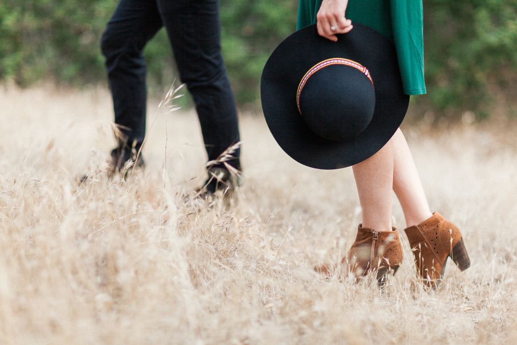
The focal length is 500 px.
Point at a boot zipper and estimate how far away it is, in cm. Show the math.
Location: (374, 248)
Edges: (370, 268), (376, 231)
Span in pixels = sqrt((376 - 370)**2 + (268 - 231)**2) = 37 px
Actual span ~ 9.9 cm
Depth = focal length * actual span / span in pixels = 500 * 9.9 / 37 = 133.8 cm
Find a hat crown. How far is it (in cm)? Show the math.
Location: (337, 99)
Edges: (335, 59), (337, 141)
Span in pixels = sqrt((337 - 335)**2 + (141 - 59)**2) = 82 px
Actual span ~ 19.1 cm
Depth = focal length * actual span / span in pixels = 500 * 19.1 / 82 = 116.5 cm
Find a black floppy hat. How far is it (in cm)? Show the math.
Location: (333, 96)
Edges: (265, 120), (399, 71)
Span in pixels = sqrt((399 - 265)**2 + (120 - 71)**2) = 143 px
Actual span ~ 35.1 cm
Depth = focal length * actual span / span in pixels = 500 * 35.1 / 143 = 122.7 cm
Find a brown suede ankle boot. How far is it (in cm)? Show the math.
Location: (436, 248)
Edges: (432, 213), (437, 284)
Span in pixels = sqrt((437 - 432)**2 + (284 - 213)**2) = 71 px
Actual span ~ 19.6 cm
Depth = focal length * actual span / span in pixels = 500 * 19.6 / 71 = 138.0 cm
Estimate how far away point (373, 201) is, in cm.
130.5
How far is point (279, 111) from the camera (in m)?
1.255
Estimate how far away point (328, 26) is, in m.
1.183
